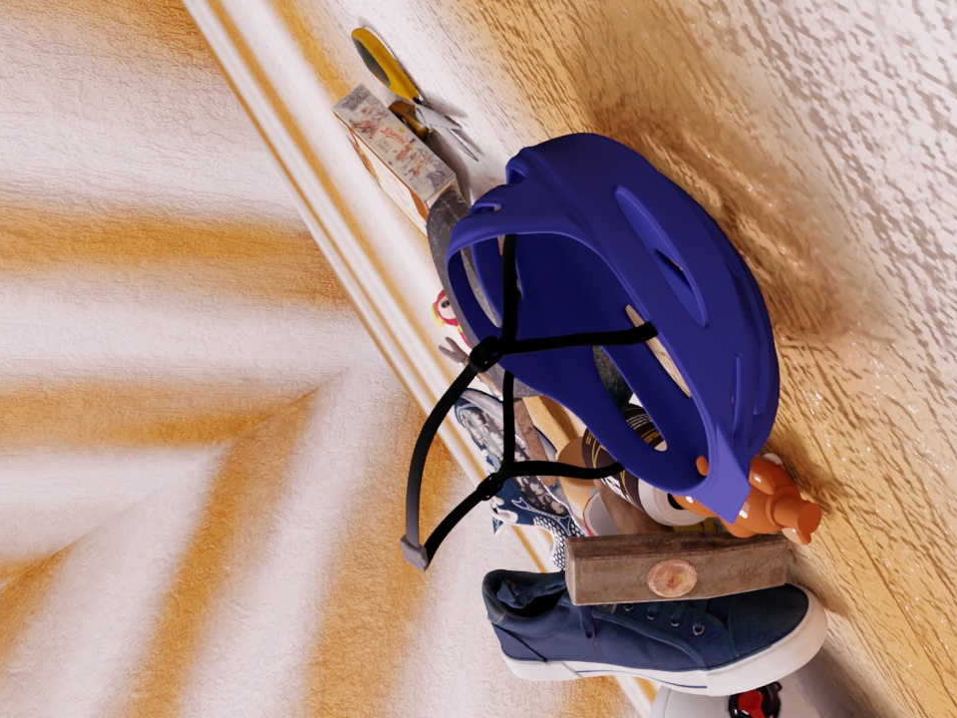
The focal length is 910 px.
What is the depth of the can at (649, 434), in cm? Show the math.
Endpoints: (625, 408), (698, 524)
True span ≈ 10.8 cm
Span in pixels = √((698 − 625)² + (524 − 408)²) = 137 px
Depth = focal length × true span ÷ span in pixels = 910 × 10.8 ÷ 137 = 71.7 cm
